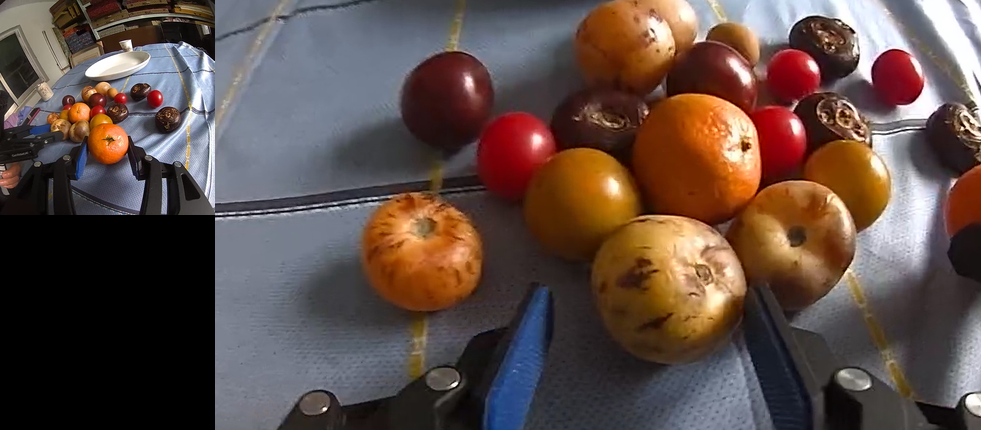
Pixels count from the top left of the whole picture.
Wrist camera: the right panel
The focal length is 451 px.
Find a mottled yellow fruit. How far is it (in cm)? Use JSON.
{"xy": [670, 288], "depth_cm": 11.0}
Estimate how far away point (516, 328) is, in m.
0.096
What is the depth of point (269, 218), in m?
0.145
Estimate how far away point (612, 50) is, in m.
0.177
